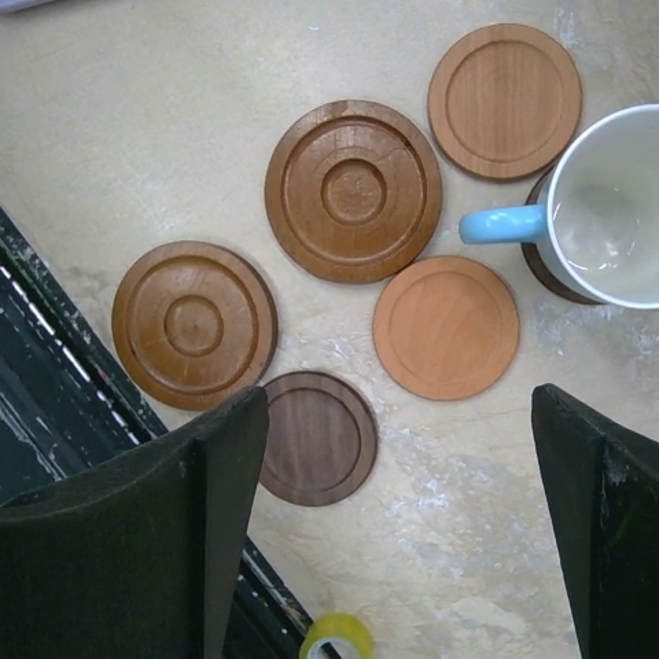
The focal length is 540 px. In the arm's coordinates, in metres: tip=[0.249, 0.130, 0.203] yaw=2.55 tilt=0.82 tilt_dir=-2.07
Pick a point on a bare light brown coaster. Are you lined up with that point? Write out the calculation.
Bare light brown coaster: at (194, 323)
Where the gripper would land if lowered straight down: (431, 337)
Offset right in the image ≈ -0.154 m
Offset up in the image ≈ 0.009 m
Image right, in the arm's axes = (cos(yaw), sin(yaw)) = (cos(2.55), sin(2.55)) = (-0.830, 0.558)
Image up, in the arm's axes = (-sin(yaw), cos(yaw)) = (-0.558, -0.830)
Move = offset right · image right + offset up · image up = -0.154 · (-0.830, 0.558) + 0.009 · (-0.558, -0.830) = (0.123, -0.093) m
Target = tip + move = (0.249, 0.130) + (0.123, -0.093) = (0.372, 0.037) m
Distance to move = √(0.123² + (-0.093)²) = 0.154 m
Lined up (within 0.02 m)? 0.154 ≥ 0.02, so no
